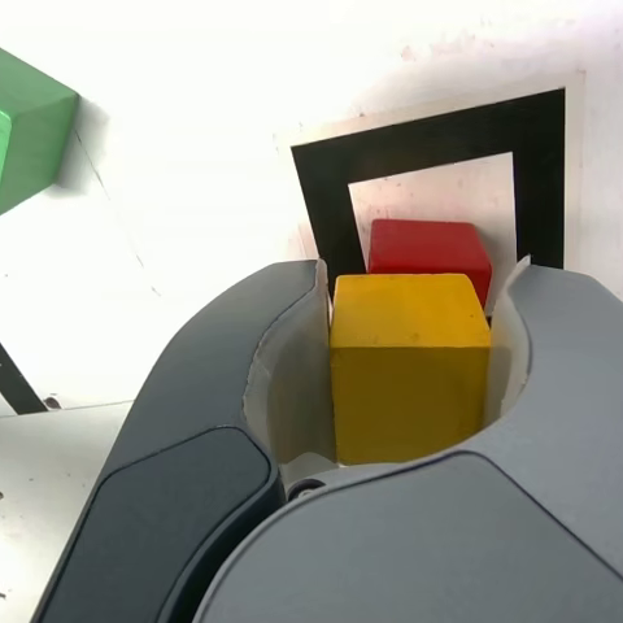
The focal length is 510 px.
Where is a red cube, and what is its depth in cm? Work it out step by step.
Location: (430, 243)
Edges: (369, 233), (492, 269)
Size in the image = √((492 − 369)² + (269 − 233)²) = 128 px
Actual size ≈ 4.8 cm
Depth = focal length × actual size / size in the image = 510 × 4.8 / 128 = 19.1 cm
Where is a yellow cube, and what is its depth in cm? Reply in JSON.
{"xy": [410, 371], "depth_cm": 11.8}
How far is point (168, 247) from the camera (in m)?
0.217
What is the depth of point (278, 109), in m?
0.184
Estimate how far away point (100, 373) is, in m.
0.259
